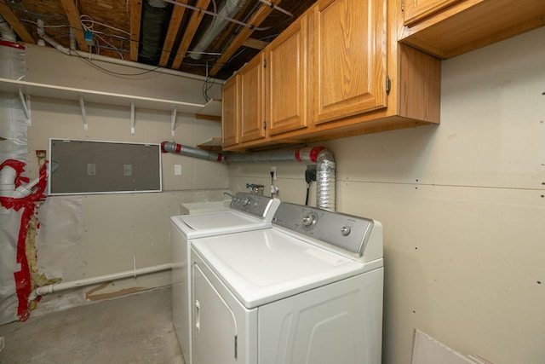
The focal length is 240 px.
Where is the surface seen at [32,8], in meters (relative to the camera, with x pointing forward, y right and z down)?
(1.90, -1.91, -1.38)

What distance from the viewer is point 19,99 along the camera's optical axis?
7.03ft

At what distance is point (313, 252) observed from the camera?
115 cm

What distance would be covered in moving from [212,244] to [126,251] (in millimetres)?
1849

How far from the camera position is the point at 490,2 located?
2.26 feet

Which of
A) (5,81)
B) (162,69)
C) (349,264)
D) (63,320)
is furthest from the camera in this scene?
(162,69)

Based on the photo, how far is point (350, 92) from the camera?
1023mm

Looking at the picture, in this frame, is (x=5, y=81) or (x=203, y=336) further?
(x=5, y=81)

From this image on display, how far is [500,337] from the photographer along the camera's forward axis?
89 cm

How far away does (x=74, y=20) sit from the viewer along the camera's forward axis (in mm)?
1788

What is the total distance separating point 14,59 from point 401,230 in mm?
3340

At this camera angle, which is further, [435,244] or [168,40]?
[168,40]

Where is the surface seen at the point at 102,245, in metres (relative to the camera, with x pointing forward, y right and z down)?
(2.49, -1.77, 0.66)

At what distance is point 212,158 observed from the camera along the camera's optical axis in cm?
301

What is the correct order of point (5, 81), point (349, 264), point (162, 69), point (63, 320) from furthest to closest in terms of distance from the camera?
1. point (162, 69)
2. point (63, 320)
3. point (5, 81)
4. point (349, 264)

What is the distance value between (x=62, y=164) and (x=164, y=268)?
1457 millimetres

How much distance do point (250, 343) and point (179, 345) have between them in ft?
5.06

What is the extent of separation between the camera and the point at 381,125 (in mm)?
1226

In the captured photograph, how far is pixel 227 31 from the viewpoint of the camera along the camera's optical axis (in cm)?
210

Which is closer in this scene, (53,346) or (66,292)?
(53,346)

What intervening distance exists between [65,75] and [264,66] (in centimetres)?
205

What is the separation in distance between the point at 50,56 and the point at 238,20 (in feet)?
6.14

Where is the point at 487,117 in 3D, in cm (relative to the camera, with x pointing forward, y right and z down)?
(92, 83, -25)
